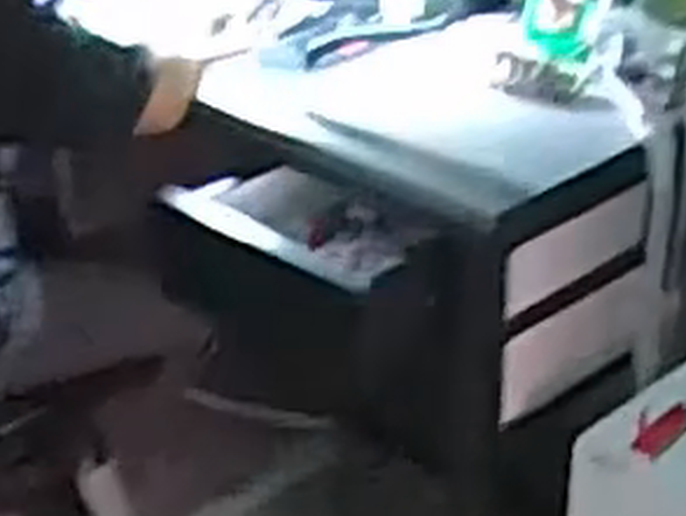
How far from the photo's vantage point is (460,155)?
183.2 cm

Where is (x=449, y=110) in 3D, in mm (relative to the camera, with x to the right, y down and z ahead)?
(131, -182, 1859)

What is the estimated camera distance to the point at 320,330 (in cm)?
226.3

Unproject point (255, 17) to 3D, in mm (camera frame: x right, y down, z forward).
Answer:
(-116, -323, 2055)

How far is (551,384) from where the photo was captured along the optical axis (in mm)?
1802

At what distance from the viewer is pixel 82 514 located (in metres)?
2.104

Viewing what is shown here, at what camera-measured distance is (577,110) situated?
181.1 centimetres

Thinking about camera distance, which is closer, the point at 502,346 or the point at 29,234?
the point at 502,346

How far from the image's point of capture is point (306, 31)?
2047mm

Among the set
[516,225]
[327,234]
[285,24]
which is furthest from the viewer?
[285,24]

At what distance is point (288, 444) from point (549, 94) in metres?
0.751

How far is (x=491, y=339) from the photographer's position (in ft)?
5.595

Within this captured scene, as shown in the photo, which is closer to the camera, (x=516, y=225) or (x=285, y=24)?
(x=516, y=225)

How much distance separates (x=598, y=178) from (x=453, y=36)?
1.261ft

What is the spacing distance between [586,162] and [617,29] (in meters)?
0.209

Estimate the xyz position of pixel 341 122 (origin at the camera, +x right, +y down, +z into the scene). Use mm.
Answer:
(-1, -168, 1880)

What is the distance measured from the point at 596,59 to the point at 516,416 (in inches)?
18.47

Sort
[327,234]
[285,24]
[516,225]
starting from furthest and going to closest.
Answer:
1. [285,24]
2. [327,234]
3. [516,225]

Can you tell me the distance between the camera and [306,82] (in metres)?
1.955

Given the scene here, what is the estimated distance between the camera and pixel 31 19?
1.865 meters

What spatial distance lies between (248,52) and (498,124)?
376 millimetres

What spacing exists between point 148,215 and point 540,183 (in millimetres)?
562

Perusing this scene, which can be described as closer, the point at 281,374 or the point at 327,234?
the point at 327,234
